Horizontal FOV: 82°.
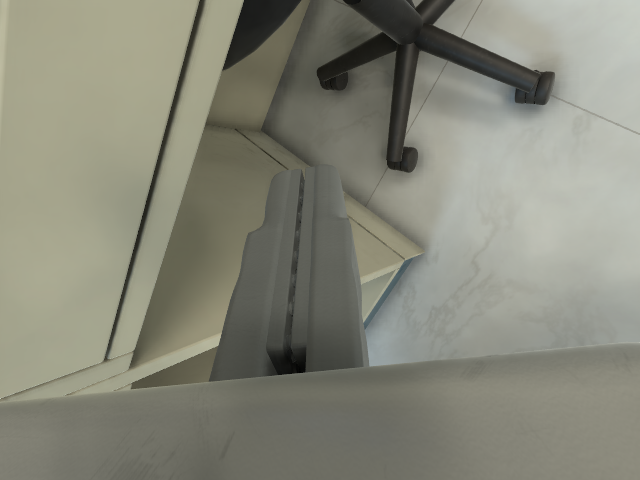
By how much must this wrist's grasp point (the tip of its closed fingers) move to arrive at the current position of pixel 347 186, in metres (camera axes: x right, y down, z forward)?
(0.064, -0.090, 0.669)

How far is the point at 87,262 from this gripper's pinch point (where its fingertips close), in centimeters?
11.8

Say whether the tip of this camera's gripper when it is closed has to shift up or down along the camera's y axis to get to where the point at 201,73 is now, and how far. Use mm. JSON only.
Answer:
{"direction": "up", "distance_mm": 45}

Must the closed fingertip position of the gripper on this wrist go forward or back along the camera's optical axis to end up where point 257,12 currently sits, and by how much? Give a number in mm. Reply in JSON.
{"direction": "forward", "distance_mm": 83}

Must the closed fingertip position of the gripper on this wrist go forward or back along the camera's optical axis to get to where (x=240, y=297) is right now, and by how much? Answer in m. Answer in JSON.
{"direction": "back", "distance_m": 0.064}

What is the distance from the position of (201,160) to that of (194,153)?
0.46 metres

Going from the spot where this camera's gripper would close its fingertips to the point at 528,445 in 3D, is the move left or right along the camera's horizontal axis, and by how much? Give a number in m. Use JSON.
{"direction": "right", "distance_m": 0.024}

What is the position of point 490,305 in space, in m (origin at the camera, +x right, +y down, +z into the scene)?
(0.309, 0.119, 0.667)

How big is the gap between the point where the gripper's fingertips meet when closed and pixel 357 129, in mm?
677

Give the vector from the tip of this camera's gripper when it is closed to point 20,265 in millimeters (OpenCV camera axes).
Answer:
(-121, 38, 9)

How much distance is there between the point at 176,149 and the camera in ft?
0.57

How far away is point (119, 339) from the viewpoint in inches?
9.00

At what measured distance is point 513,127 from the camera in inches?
24.16

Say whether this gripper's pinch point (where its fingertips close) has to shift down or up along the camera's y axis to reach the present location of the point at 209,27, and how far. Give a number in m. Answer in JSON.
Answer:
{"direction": "up", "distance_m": 0.060}

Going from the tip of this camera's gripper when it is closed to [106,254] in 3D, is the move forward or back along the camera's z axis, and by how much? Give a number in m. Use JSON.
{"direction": "forward", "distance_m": 0.037}

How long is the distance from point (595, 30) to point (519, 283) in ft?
1.31

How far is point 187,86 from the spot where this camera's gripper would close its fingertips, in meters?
0.07

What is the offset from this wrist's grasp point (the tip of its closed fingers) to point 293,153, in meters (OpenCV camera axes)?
(-0.061, -0.181, 0.746)

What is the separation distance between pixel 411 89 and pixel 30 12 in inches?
23.39

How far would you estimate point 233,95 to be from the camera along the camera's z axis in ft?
2.61
